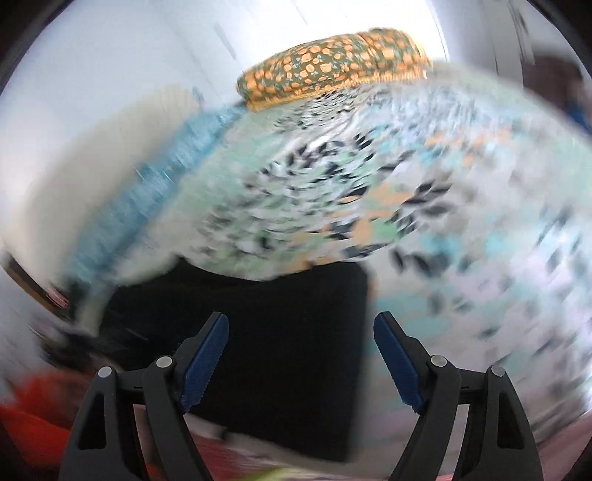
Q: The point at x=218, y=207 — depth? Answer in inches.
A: 20.1 in.
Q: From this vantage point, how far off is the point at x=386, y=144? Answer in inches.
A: 15.6 in.
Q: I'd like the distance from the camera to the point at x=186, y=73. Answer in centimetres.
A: 135.5 cm.
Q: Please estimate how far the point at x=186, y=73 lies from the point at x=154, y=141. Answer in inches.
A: 38.2 in.
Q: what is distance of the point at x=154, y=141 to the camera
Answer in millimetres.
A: 1062 mm.
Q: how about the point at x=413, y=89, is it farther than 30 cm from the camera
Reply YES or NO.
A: YES.
